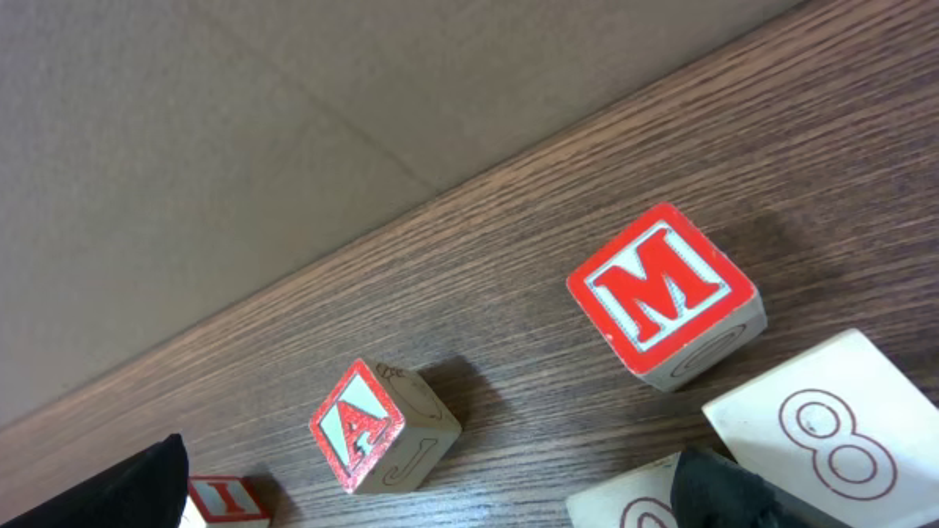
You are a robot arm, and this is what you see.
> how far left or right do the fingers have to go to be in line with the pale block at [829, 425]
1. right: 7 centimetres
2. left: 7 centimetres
1
